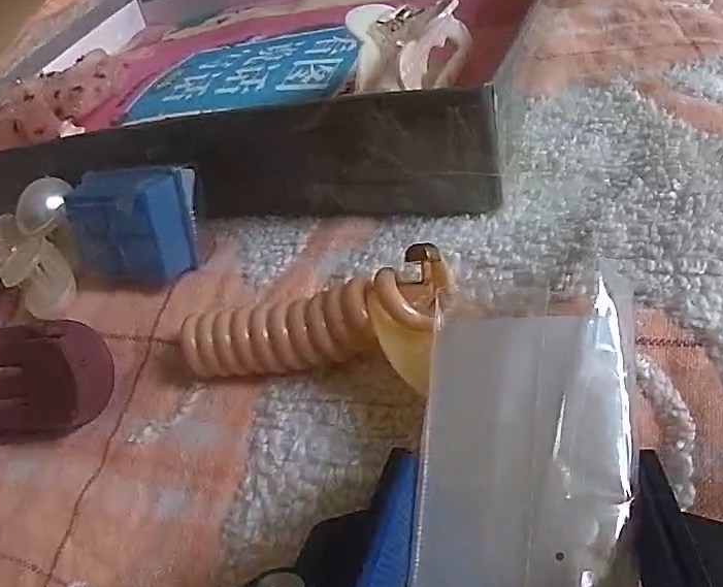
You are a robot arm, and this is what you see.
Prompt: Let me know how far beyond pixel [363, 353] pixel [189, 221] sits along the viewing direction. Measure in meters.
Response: 0.037 m

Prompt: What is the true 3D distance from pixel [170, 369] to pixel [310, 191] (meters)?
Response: 0.065 m

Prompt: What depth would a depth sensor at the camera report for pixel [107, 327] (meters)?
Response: 0.186 m

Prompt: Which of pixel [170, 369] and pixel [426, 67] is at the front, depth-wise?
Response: pixel [170, 369]

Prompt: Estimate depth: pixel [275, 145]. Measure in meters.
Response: 0.178 m

